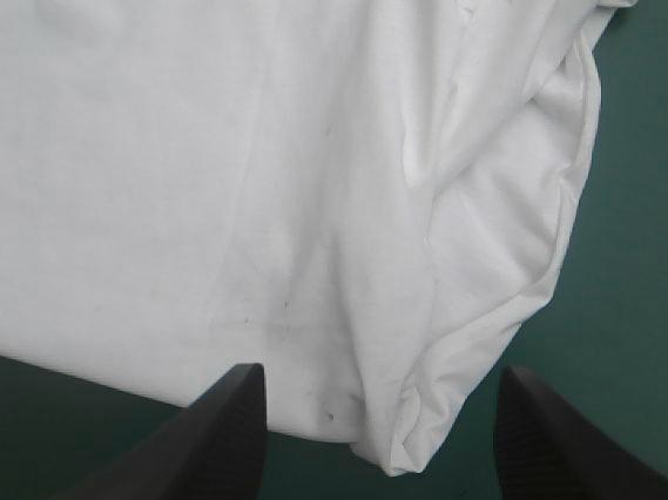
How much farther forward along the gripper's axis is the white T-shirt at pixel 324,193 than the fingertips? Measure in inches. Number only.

6.1

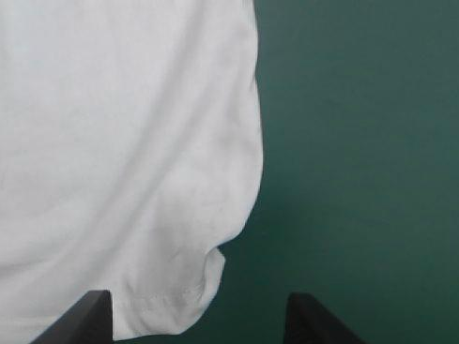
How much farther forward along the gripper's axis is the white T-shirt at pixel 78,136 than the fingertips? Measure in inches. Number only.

4.6

